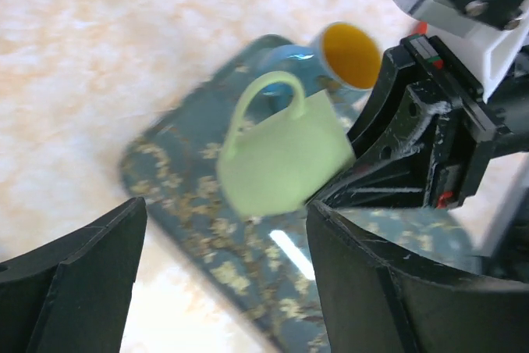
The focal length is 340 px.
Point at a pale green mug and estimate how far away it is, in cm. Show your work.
Location: (282, 158)
Opposite edges: (223, 192), (329, 99)
Apparent size = sqrt((329 - 223)^2 + (192 - 99)^2) = 141 px
Actual size ≈ 10.7 cm
Depth = focal length * actual size / apparent size = 340 * 10.7 / 141 = 25.8 cm
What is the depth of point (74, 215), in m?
0.348
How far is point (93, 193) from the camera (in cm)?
35.9
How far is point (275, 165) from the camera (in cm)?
24.7
